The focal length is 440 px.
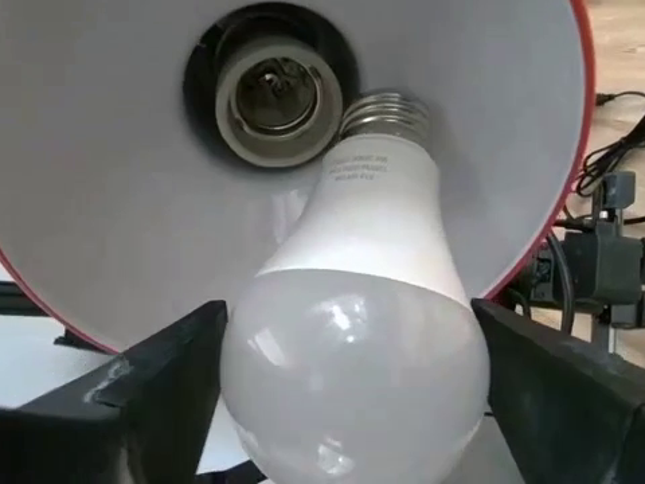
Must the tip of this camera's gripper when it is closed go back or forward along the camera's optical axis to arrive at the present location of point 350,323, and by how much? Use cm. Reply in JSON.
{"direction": "back", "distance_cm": 3.3}

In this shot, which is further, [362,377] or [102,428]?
[362,377]

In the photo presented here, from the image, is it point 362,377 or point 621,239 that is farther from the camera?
point 621,239

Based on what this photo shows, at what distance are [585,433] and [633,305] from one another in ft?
1.146

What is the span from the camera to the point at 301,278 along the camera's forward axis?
8.3 cm

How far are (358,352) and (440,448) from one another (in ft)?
0.080

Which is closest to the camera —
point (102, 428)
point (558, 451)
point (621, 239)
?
point (102, 428)

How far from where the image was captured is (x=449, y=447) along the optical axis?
0.081 meters

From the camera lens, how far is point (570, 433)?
7.0cm

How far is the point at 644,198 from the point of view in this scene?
44.5cm

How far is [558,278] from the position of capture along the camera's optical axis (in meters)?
0.361

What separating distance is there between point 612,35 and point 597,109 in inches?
3.21

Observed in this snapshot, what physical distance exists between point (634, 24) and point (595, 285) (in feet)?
1.065

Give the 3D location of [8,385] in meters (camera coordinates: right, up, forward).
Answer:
(-2.020, -0.921, 2.706)

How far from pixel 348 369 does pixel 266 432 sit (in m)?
0.020

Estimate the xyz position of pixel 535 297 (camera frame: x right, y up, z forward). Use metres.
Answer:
(0.179, -0.047, 0.371)

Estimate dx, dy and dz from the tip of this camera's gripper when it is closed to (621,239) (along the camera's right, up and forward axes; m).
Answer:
(0.219, 0.021, 0.225)

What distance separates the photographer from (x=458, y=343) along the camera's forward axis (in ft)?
0.264

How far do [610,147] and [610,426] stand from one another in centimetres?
51.0

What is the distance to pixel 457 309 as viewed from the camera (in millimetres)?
84

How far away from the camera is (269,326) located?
0.080 m

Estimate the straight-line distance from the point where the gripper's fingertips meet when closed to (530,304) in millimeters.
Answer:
321

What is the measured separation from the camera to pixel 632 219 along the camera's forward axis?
17.69 inches

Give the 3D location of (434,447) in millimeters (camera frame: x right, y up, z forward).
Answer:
(20, -37, 79)

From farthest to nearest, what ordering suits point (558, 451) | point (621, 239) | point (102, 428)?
1. point (621, 239)
2. point (558, 451)
3. point (102, 428)

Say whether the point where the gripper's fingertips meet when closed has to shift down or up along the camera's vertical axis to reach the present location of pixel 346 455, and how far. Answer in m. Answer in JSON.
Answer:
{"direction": "down", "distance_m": 0.019}

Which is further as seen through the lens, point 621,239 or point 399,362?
point 621,239
